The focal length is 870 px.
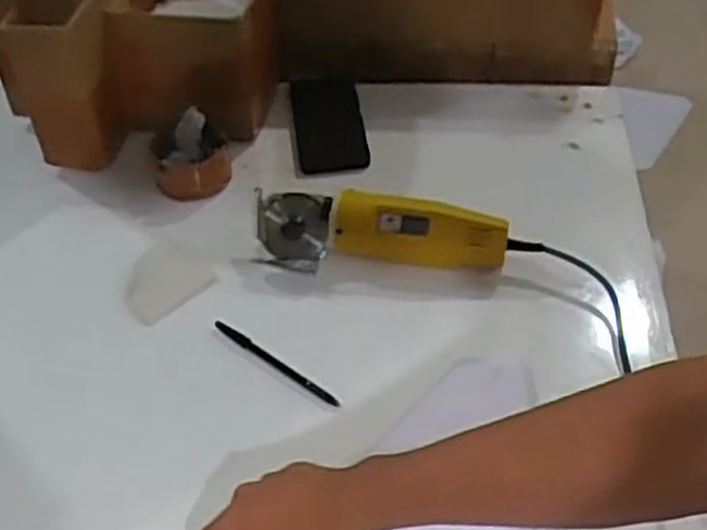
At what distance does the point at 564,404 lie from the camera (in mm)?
520

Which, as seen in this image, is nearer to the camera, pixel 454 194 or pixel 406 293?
pixel 406 293

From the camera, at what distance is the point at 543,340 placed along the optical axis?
0.764 metres

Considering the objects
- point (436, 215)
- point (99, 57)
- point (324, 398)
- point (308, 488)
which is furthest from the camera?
point (99, 57)

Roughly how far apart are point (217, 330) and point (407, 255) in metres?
0.190

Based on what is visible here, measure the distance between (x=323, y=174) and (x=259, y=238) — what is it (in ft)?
0.434

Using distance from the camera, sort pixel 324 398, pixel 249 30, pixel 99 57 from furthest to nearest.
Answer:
pixel 249 30 → pixel 99 57 → pixel 324 398

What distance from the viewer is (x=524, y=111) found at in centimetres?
102.3

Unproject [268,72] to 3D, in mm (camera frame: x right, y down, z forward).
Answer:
(-104, -238, 1073)

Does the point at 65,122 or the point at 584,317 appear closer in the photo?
the point at 584,317

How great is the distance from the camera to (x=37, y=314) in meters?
0.822

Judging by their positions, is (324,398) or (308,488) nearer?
(308,488)

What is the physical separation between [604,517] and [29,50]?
0.722 m

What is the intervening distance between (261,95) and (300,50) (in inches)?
3.76

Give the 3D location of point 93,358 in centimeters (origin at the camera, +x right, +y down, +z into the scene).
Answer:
(-23.2, 8.4, 78.2)

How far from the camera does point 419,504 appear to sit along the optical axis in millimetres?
536

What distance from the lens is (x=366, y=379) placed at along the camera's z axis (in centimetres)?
75.3

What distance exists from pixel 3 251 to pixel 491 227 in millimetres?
501

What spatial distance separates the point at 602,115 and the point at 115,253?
21.91 inches

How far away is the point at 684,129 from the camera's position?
2373 millimetres

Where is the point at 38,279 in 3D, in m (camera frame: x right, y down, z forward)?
(-0.312, 0.015, 0.868)

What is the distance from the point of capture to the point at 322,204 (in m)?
0.848

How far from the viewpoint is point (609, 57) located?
1.036 meters
